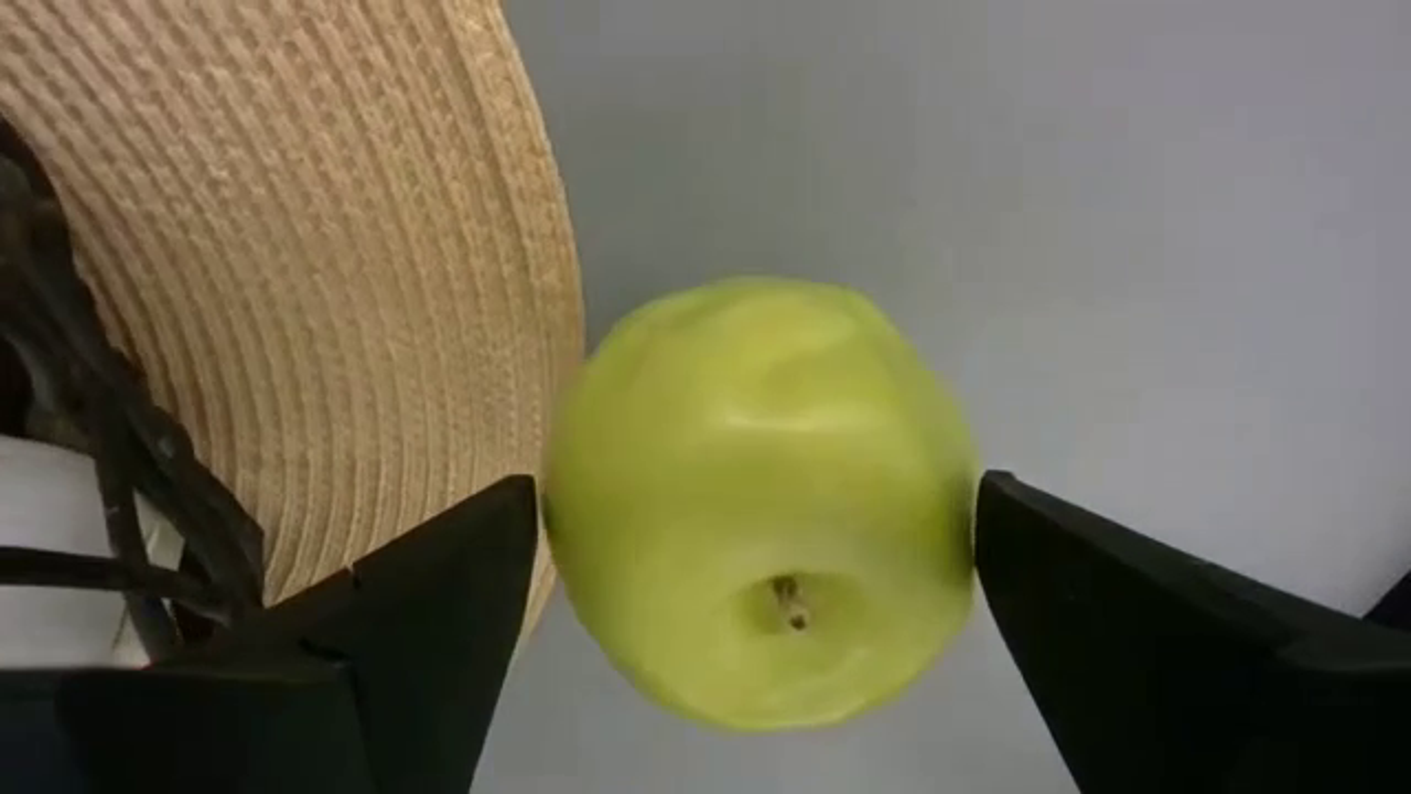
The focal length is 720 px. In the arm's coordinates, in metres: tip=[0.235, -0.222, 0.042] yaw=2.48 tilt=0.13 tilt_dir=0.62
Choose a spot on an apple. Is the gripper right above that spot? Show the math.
Apple: at (757, 497)
Where the gripper would land: (769, 512)
Gap right in the picture ~ -0.002 m
Gap up in the picture ~ 0.010 m
Picture right, in the arm's axes = (cos(yaw), sin(yaw)) = (cos(2.48), sin(2.48)) = (-0.789, 0.614)
Picture up, in the arm's axes = (-sin(yaw), cos(yaw)) = (-0.614, -0.789)
Move = gap right * picture right + gap up * picture up = -0.002 * (-0.789, 0.614) + 0.010 * (-0.614, -0.789) = (-0.005, -0.009) m
Target = tip + move = (0.235, -0.222) + (-0.005, -0.009) = (0.230, -0.231) m
Distance to move = sqrt((-0.005)**2 + (-0.009)**2) = 0.010 m
Lined up (within 0.02 m)? 0.010 < 0.02, so yes
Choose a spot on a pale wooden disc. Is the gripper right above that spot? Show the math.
Pale wooden disc: at (353, 287)
Where the gripper would land: (769, 512)
Gap right in the picture ~ -0.079 m
Gap up in the picture ~ 0.021 m
Picture right, in the arm's axes = (cos(yaw), sin(yaw)) = (cos(2.48), sin(2.48)) = (-0.789, 0.614)
Picture up, in the arm's axes = (-sin(yaw), cos(yaw)) = (-0.614, -0.789)
Move = gap right * picture right + gap up * picture up = -0.079 * (-0.789, 0.614) + 0.021 * (-0.614, -0.789) = (0.049, -0.065) m
Target = tip + move = (0.235, -0.222) + (0.049, -0.065) = (0.284, -0.287) m
Distance to move = sqrt(0.049**2 + (-0.065)**2) = 0.081 m
Lined up (within 0.02 m)? 0.081 >= 0.02, so no
